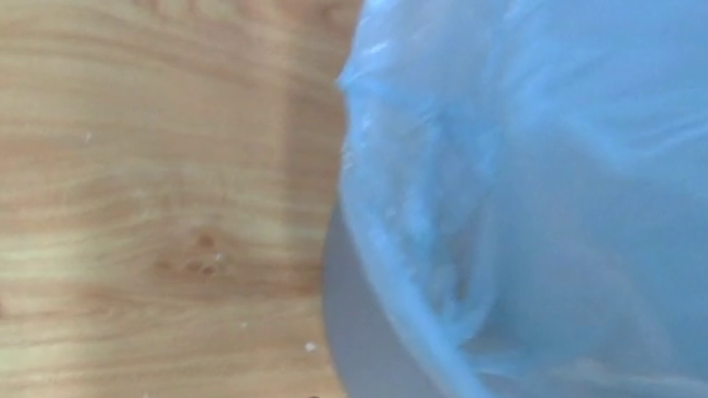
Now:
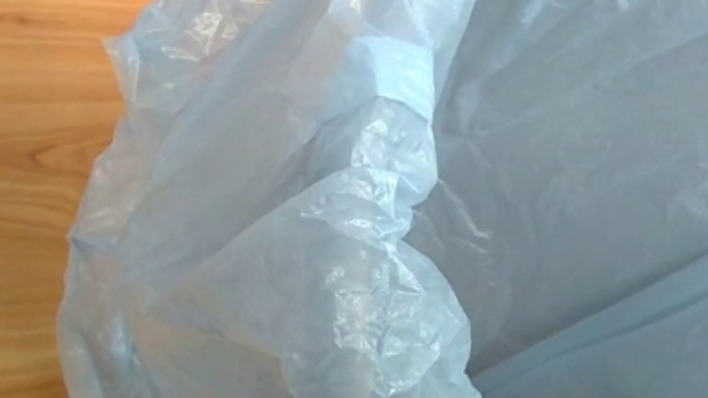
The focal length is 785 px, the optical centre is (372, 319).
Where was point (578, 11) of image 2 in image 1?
out of view
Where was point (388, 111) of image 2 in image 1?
out of view
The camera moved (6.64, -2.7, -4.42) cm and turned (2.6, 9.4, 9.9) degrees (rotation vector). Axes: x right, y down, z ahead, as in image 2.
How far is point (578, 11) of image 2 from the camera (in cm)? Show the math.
Same point in image 1: out of view, so can't triangulate
Depth by eye ≈ 21.3 cm
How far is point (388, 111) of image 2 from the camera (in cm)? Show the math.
Same point in image 1: out of view, so can't triangulate
Depth by eye ≈ 12.4 cm
